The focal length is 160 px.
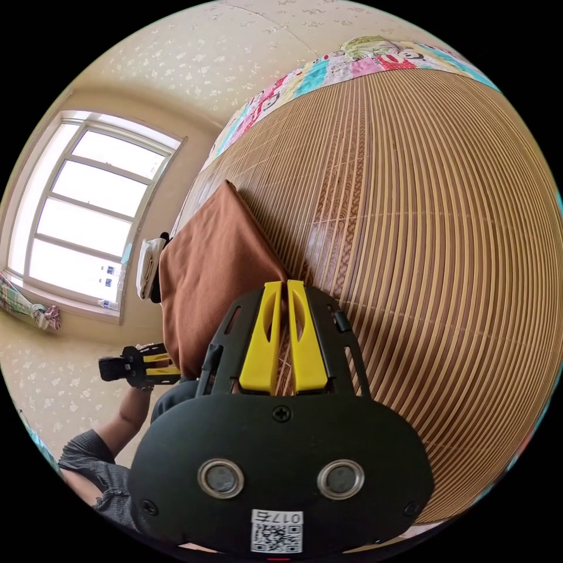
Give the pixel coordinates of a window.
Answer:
(88, 193)

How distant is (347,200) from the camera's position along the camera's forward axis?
0.166 meters

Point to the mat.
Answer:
(423, 234)

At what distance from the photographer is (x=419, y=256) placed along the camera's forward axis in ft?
0.338

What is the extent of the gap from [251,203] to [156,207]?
146.9 cm

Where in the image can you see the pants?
(217, 264)

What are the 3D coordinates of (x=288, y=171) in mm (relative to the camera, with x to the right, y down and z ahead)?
(18, -211, 256)

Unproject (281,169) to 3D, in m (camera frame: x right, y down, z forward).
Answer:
(0.006, -0.226, 0.269)

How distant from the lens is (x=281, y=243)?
234 mm

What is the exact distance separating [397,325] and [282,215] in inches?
8.47

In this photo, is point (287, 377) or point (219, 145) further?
point (219, 145)

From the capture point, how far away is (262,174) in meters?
0.308

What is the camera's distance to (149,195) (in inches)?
43.81

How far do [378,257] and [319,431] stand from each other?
14.0cm

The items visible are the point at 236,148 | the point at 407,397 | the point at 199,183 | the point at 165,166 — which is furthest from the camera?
the point at 165,166

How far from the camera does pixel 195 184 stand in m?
0.888

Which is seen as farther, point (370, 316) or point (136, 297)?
point (136, 297)

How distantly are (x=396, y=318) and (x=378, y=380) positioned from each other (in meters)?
0.054

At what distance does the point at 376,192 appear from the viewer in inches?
5.44

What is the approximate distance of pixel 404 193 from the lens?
116mm
